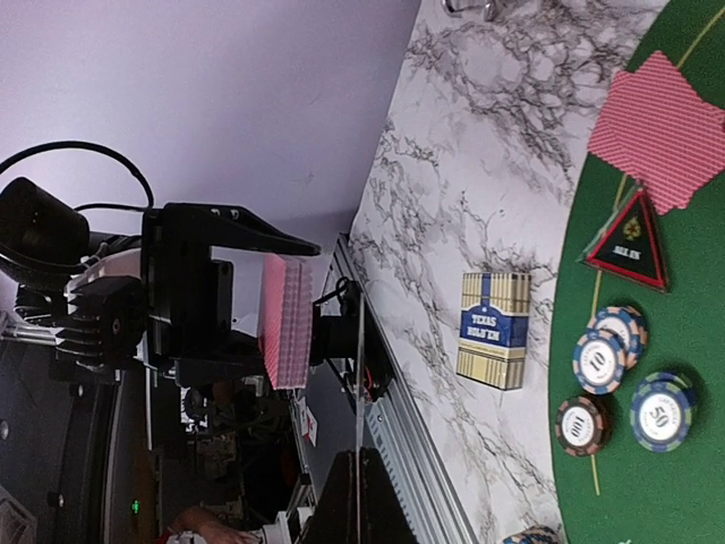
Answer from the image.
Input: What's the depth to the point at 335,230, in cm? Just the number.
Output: 72.2
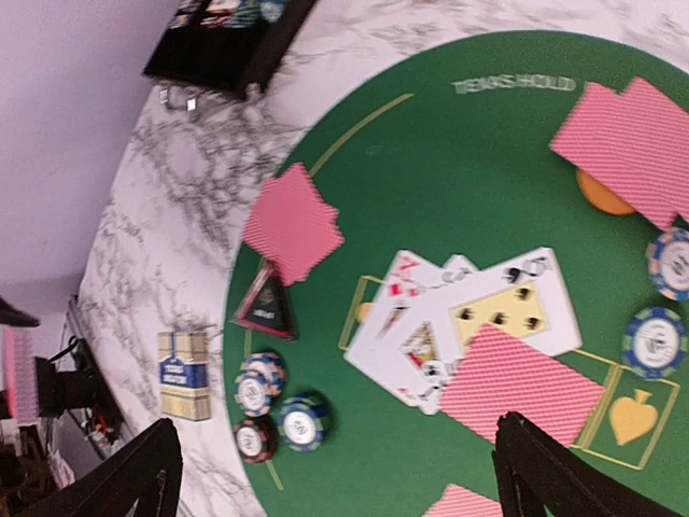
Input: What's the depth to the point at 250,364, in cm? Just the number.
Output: 29.8
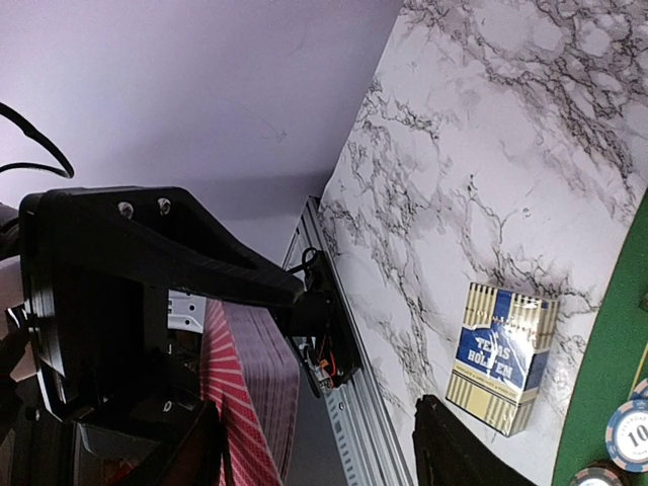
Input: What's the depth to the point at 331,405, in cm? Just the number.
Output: 43.7
